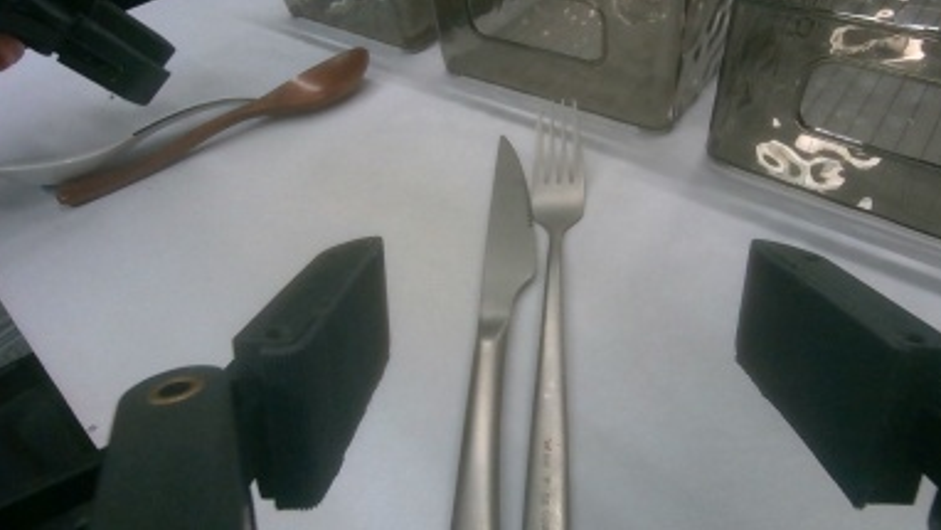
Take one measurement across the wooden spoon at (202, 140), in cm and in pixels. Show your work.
Physical span: about 17.3 cm
Edge pixels: (68, 204), (365, 65)
Apparent span = sqrt((365 - 68)^2 + (204 - 65)^2) = 328 px
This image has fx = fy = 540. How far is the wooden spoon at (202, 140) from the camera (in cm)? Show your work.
Distance = focal length * physical span / apparent span = 540 * 17.3 / 328 = 28.5 cm
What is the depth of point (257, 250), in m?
0.243
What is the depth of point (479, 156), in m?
0.273
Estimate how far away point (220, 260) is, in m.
0.241
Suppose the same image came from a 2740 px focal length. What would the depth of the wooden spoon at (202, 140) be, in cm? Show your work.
Distance = focal length * physical span / apparent span = 2740 * 17.3 / 328 = 144.5 cm
